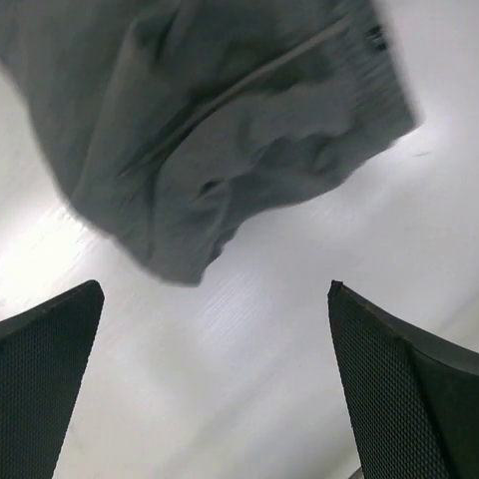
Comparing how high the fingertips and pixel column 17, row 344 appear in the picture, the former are higher.
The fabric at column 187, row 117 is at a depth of 277 mm.
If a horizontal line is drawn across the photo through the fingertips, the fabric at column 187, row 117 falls above it.
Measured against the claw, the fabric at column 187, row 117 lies left.
